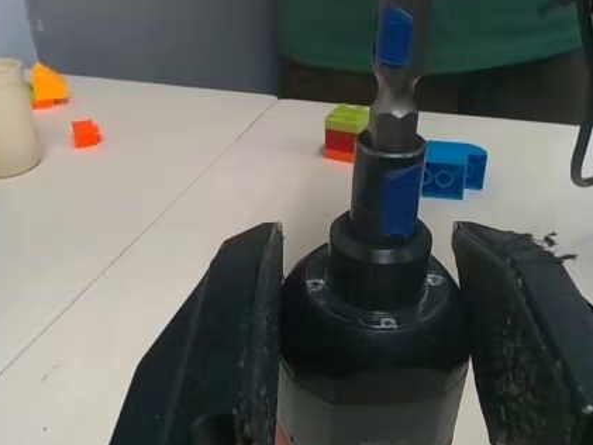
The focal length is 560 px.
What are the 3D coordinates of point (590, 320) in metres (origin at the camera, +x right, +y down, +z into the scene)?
(0.035, 0.012, 0.065)

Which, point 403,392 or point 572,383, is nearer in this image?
point 572,383

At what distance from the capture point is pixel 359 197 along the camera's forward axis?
79mm

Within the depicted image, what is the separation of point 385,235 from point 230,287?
0.023 metres

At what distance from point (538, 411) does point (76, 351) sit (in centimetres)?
28.3

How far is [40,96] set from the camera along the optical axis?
0.624 metres

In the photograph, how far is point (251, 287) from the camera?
0.073 meters

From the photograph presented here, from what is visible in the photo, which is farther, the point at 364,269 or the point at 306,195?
the point at 306,195

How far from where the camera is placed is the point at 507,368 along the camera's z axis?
7.2cm

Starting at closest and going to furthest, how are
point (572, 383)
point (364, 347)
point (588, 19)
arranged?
point (572, 383)
point (364, 347)
point (588, 19)

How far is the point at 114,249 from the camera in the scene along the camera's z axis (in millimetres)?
384

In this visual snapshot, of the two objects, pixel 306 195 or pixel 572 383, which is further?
pixel 306 195

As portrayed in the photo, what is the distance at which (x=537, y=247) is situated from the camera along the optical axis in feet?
0.256

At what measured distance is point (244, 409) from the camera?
6.0 cm

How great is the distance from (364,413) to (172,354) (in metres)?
0.032

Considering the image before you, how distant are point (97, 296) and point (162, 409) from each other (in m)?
0.300

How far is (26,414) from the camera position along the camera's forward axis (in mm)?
271

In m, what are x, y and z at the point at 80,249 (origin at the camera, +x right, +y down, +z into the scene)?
(-0.146, 0.018, 0.387)

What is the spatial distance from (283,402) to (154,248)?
0.305 metres

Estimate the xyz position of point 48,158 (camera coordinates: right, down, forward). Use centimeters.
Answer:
(-22.8, -6.0, 52.0)

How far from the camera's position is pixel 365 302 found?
0.081m

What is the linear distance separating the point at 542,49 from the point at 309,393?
651 mm

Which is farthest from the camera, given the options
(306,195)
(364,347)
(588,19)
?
(306,195)
